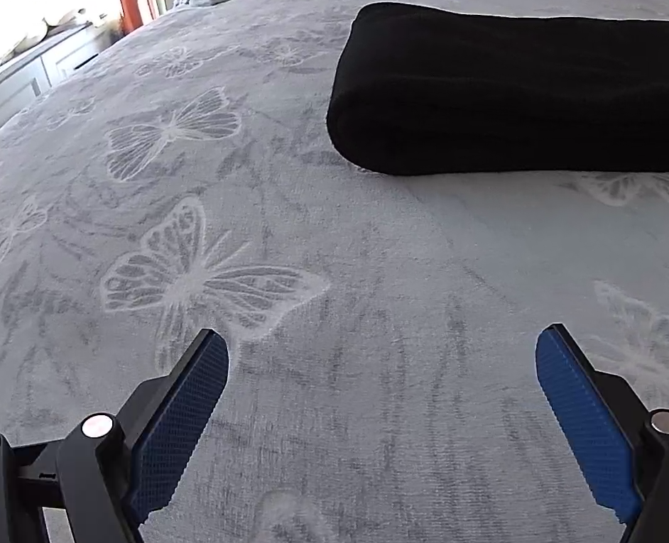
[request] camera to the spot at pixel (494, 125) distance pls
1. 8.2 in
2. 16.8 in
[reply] 1
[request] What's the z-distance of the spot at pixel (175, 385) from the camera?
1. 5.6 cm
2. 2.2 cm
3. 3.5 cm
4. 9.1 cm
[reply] 4
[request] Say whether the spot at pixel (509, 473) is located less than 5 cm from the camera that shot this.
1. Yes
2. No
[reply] 2
